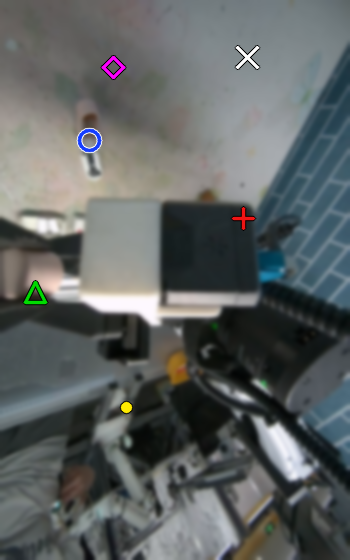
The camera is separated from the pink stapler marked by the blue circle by 29 cm.
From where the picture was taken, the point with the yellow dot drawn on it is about 90 cm away.
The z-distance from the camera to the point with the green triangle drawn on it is 8 cm.
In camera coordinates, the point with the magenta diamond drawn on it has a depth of 27 cm.
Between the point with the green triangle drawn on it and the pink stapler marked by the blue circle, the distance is 29 cm.
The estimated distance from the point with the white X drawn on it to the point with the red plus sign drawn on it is 47 cm.
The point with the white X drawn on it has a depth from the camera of 34 cm.
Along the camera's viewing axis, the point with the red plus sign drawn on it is 5 cm out.
